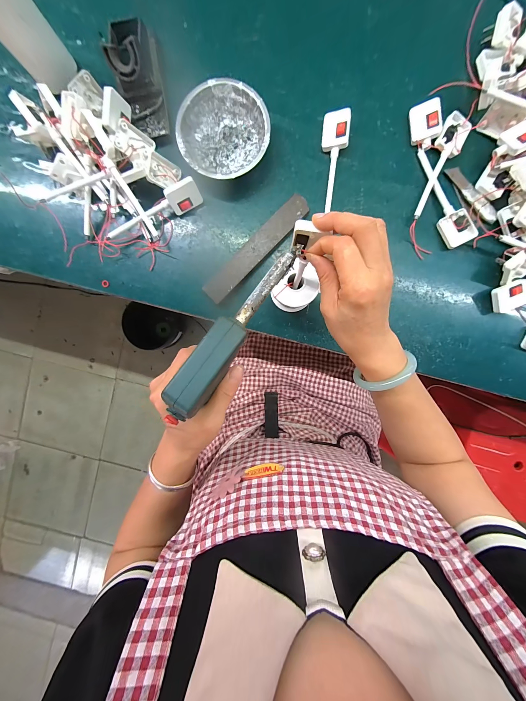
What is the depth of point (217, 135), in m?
0.342
